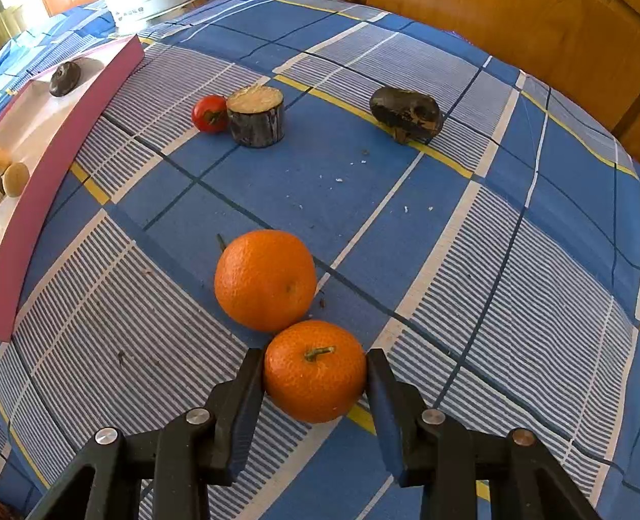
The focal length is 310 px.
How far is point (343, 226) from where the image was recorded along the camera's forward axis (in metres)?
0.161

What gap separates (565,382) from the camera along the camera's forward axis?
0.126 m

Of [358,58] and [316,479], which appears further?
[358,58]

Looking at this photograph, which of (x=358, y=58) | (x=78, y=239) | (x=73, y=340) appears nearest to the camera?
(x=73, y=340)

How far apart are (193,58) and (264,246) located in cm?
23.3

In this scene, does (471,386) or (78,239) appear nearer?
(471,386)

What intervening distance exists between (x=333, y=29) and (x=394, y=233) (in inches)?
9.62

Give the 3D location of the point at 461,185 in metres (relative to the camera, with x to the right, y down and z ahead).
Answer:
(0.088, -0.047, 0.177)

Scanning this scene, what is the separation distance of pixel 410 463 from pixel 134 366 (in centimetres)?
12.6

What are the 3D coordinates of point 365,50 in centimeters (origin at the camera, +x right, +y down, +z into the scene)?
(4.3, -19.4, 24.0)

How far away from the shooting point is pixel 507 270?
15.4cm

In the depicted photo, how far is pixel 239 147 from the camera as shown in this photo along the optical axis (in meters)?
0.183

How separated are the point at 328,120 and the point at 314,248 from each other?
0.097 m

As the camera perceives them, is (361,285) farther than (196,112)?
No

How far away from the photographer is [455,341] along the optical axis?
0.448 feet

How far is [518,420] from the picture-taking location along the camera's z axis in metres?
0.118

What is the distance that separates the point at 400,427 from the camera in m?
0.072

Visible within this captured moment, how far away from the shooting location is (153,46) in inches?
9.70

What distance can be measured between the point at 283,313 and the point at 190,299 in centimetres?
5.3

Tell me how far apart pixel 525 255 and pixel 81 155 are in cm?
31.5

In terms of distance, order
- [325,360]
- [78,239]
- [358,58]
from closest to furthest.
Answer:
1. [325,360]
2. [78,239]
3. [358,58]

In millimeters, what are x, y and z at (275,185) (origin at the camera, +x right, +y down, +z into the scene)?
(-25, -42, 171)

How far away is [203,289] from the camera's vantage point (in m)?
0.143
